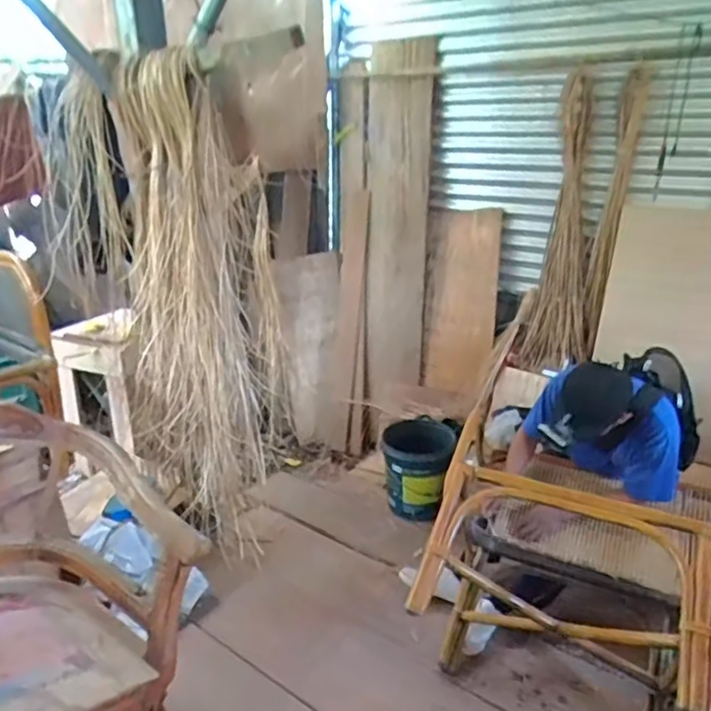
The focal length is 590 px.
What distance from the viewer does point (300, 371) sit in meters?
2.924

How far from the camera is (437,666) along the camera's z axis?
5.144 feet

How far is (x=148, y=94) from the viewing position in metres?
1.543

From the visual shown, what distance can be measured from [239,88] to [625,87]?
5.158 ft

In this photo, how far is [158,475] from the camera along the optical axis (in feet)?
6.675

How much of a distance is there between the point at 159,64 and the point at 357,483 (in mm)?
1695

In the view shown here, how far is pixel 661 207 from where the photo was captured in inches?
78.08

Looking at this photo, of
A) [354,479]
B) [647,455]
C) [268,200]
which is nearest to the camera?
[647,455]

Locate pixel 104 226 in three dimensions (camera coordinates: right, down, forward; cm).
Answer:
(-74.5, -38.3, 174.3)

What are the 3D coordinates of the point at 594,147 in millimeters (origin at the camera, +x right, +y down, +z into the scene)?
(900, -783, 2208)

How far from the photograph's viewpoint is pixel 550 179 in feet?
7.537

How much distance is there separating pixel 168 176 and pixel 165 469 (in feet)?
3.242

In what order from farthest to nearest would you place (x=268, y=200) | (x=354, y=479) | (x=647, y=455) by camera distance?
(x=268, y=200) → (x=354, y=479) → (x=647, y=455)

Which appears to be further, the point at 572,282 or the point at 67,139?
the point at 572,282

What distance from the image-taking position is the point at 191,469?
1927mm

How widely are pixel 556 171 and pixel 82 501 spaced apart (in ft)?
7.001

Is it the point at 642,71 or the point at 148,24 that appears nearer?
the point at 148,24

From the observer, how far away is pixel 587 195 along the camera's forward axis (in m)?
2.258

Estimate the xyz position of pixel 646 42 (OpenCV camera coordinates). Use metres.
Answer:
(0.984, -1.057, 1.986)

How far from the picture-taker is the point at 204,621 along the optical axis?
1720mm

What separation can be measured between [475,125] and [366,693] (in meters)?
2.075

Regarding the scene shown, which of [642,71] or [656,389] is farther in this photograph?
[642,71]

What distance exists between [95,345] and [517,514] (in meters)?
1.807
